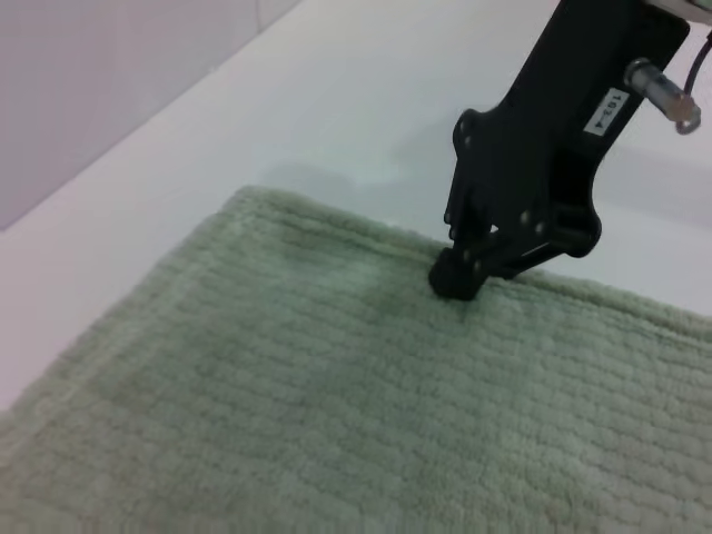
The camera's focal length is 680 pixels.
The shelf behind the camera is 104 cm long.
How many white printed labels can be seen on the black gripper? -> One
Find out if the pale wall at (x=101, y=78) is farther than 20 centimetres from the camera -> yes
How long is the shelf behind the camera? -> 104 cm
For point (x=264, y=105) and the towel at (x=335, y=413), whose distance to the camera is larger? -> point (x=264, y=105)
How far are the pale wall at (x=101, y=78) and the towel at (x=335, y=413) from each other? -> about 24.0 centimetres
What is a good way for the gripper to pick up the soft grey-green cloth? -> Pinch it firmly by an edge or corner and lift slowly so it doesn't slip.
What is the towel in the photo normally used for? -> It is normally used for drying or wiping things.
